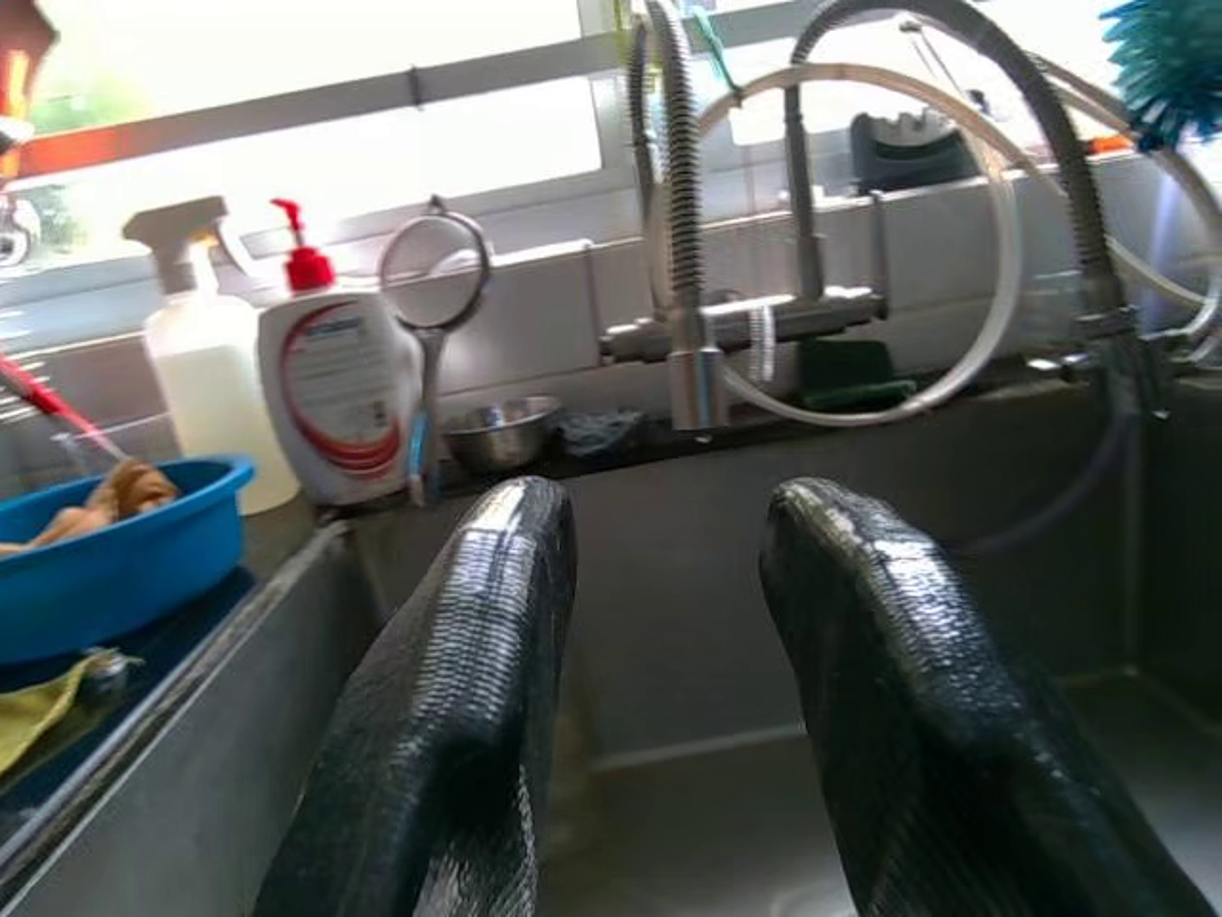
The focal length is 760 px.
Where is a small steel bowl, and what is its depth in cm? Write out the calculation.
Position in the image: (499, 438)
Edges: (452, 449), (555, 423)
Size in pixels = √((555 − 452)² + (449 − 423)²) = 106 px
Physical size ≈ 6.9 cm
Depth = focal length × physical size ÷ size in pixels = 760 × 6.9 ÷ 106 = 49.5 cm
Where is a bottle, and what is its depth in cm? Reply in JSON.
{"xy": [201, 339], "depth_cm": 48.0}
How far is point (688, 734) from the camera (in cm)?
53.9
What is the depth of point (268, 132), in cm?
50.3
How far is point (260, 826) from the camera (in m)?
0.321
